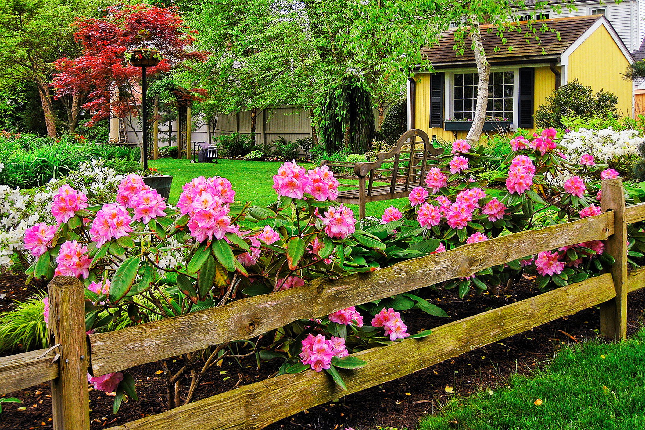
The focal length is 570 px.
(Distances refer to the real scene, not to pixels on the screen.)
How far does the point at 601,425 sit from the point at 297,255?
1540 mm

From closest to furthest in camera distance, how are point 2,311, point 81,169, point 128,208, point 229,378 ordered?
1. point 128,208
2. point 229,378
3. point 2,311
4. point 81,169

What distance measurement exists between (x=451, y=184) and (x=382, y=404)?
2.15m

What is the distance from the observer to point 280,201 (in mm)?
2143

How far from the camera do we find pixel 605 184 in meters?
3.39

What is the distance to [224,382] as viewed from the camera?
280cm

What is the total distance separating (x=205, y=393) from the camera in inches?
106

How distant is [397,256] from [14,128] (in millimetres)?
24198

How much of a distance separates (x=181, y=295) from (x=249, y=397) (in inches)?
38.4

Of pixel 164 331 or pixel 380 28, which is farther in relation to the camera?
pixel 380 28

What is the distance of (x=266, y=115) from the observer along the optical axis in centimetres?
2191

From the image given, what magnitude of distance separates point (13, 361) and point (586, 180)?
18.9ft

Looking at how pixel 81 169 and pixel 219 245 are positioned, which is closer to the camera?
pixel 219 245

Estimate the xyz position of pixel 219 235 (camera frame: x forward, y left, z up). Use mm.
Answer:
(1913, 345, -70)

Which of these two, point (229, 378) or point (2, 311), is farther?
point (2, 311)

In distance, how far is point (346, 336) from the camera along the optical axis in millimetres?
2461

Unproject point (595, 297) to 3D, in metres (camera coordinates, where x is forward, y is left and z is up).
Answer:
(3.30, -1.59, -0.48)

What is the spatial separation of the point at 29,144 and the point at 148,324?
1058 cm

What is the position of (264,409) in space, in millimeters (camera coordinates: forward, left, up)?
(2109, 214, -722)

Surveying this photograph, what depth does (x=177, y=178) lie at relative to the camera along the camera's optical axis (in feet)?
41.7

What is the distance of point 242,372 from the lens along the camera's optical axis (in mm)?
2902

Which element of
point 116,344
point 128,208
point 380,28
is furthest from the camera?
point 380,28

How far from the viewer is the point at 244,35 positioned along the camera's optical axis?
19.4m
